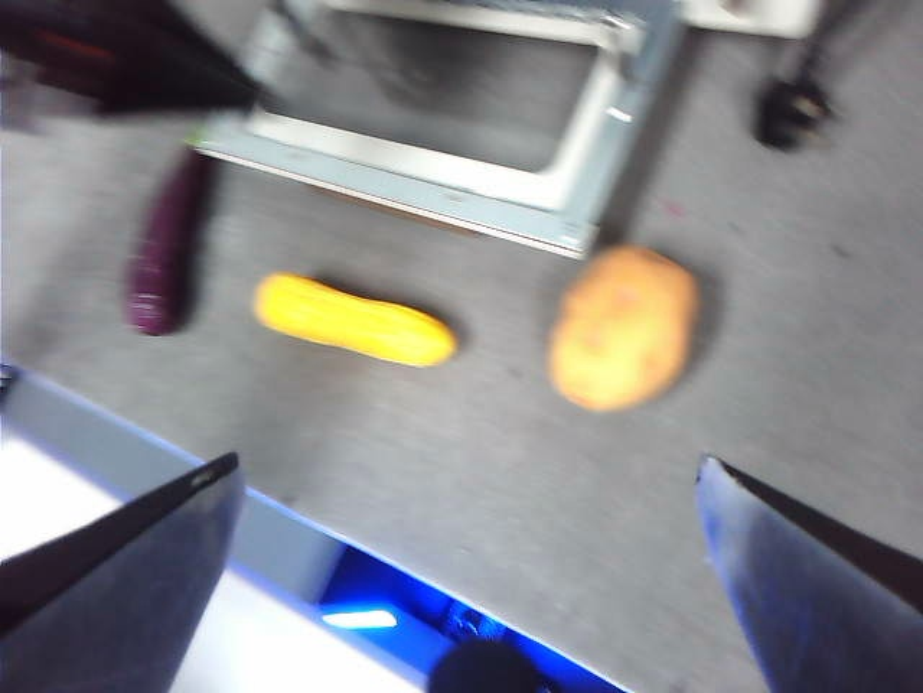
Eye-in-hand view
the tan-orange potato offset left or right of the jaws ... right 7.4 cm
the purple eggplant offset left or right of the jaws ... left 21.3 cm
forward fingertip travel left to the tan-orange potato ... 17.9 cm
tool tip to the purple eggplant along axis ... 32.3 cm
